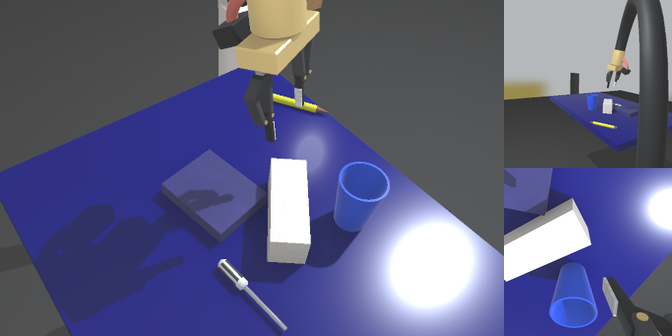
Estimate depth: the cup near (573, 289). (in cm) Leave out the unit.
21.2
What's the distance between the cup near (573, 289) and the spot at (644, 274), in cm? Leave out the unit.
14.8
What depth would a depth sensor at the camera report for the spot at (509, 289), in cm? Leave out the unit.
29.8
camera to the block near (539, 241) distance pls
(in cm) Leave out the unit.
19.2
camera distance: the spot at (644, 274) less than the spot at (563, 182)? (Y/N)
N
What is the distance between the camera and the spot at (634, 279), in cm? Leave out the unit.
30.7
